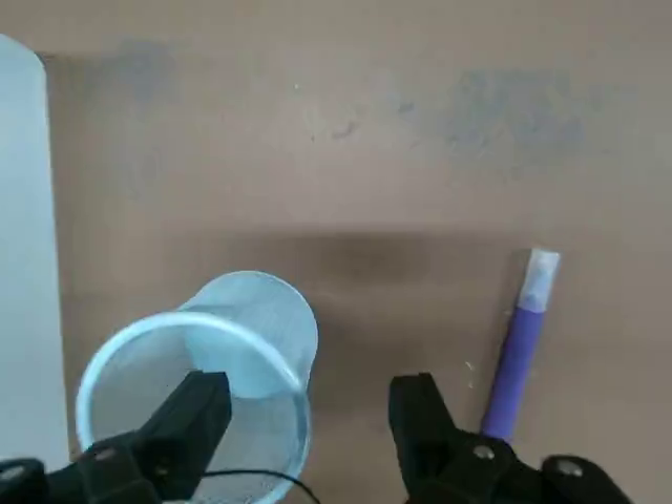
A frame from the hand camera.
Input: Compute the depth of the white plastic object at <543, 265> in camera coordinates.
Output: Approximately 235 mm.
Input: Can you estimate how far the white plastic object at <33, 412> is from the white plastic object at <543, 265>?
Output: About 303 mm apart.
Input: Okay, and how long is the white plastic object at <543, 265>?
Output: Around 36 mm long.
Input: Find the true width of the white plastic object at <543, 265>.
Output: It measures about 16 mm.
